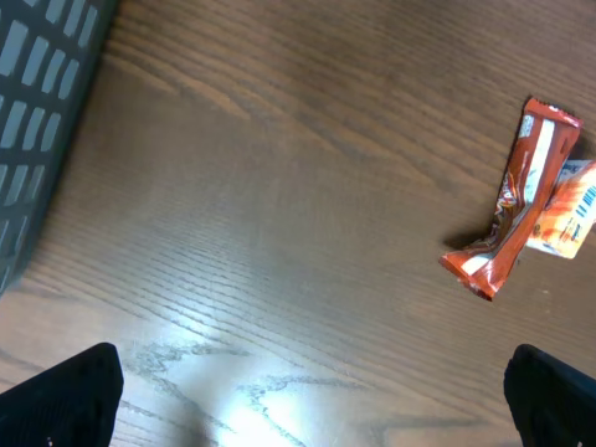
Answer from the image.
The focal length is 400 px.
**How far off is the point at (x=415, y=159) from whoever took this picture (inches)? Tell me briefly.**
Looks like 13.1 inches.

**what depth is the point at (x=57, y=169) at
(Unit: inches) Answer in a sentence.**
It's 12.3 inches away.

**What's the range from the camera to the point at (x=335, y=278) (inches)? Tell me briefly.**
Maybe 13.4 inches.

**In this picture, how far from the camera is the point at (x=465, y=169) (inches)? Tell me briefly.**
Roughly 13.2 inches.

